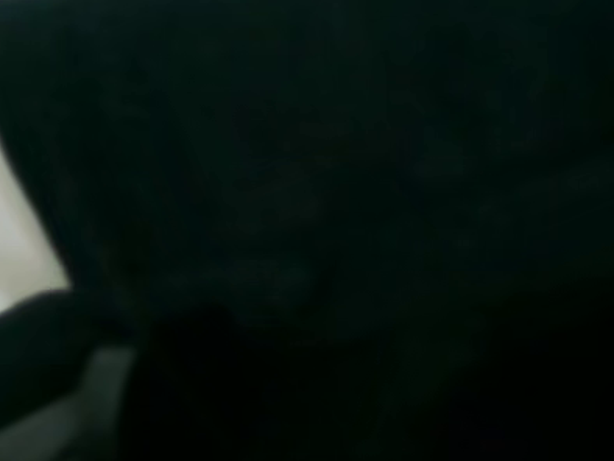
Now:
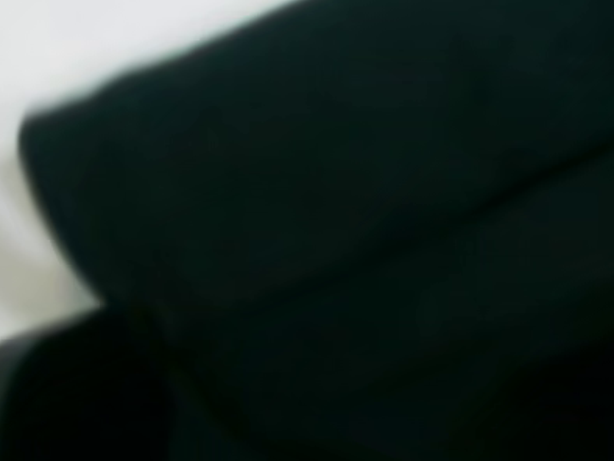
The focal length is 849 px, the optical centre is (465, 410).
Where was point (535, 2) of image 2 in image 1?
moved
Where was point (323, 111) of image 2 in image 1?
moved
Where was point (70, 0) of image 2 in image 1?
out of view
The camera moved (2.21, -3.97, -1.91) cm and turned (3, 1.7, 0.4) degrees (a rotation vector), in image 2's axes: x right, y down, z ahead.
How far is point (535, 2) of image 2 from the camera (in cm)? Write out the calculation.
Match in image 1: it moved, so can't triangulate
Depth by eye ~ 10.6 cm
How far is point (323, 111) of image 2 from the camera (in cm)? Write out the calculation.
Match in image 1: it moved, so can't triangulate
Depth by eye ~ 10.8 cm
